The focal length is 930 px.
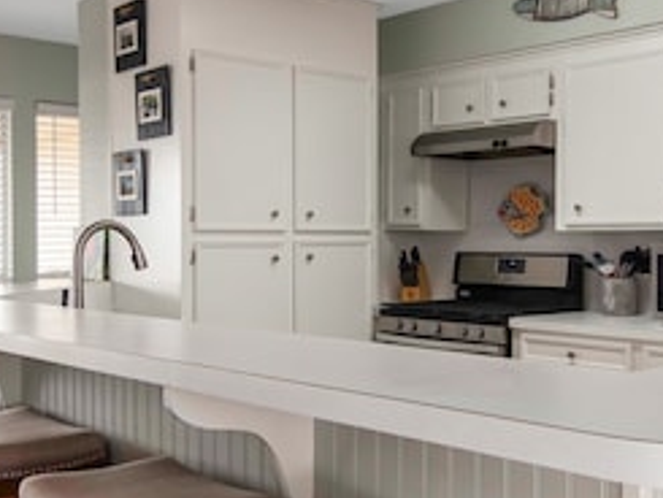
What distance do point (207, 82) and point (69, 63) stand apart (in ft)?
6.47

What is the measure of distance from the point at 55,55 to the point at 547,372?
500cm

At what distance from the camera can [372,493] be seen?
146 centimetres

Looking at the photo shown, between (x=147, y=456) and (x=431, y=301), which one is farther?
(x=431, y=301)

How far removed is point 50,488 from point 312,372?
66cm

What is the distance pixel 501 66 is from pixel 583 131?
0.60 metres

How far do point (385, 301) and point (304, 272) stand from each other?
0.75 metres

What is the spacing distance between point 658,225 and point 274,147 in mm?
1755

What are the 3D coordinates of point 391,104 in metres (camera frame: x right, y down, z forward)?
(0.33, -0.78, 5.11)

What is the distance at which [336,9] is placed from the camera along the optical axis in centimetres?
463

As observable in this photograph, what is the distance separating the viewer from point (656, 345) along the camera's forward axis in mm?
3570

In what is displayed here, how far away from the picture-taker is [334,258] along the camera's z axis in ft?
15.2

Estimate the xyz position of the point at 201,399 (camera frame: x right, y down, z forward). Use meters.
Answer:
(-0.21, 0.25, 1.51)

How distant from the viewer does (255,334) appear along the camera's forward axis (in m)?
1.87

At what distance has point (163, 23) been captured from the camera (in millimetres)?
4138

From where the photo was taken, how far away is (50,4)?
4821 mm

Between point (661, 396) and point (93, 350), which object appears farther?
point (93, 350)

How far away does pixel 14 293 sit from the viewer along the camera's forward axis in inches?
128

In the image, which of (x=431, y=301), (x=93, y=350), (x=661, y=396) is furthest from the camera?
(x=431, y=301)

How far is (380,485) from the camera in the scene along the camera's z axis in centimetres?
145

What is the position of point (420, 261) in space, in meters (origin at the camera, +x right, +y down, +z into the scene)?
(0.51, 0.07, 5.25)

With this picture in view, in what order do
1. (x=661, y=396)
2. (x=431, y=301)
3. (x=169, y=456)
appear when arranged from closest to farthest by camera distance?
(x=661, y=396)
(x=169, y=456)
(x=431, y=301)

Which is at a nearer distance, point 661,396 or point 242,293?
point 661,396
